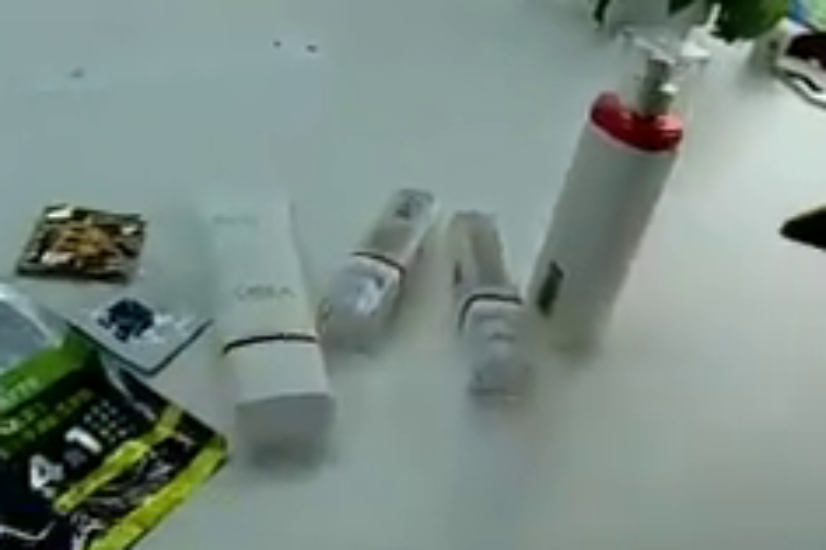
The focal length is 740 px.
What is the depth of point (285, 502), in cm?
26.7
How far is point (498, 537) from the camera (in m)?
0.279
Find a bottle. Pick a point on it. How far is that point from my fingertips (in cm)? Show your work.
Where the fingertips would meet: pixel (454, 536), depth: about 12.4 cm
Bottle: pixel (628, 148), depth: about 33.2 cm
Ahead = object depth - fingertip depth = 33.2 - 12.4 = 20.8 cm
Right of the fingertips: about 7.5 cm
Down from the fingertips: about -9.7 cm
Total distance = sqrt(ahead^2 + right^2 + down^2) = sqrt(20.8^2 + 7.5^2 + (-9.7)^2) = 24.1 cm
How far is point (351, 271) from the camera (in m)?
0.360
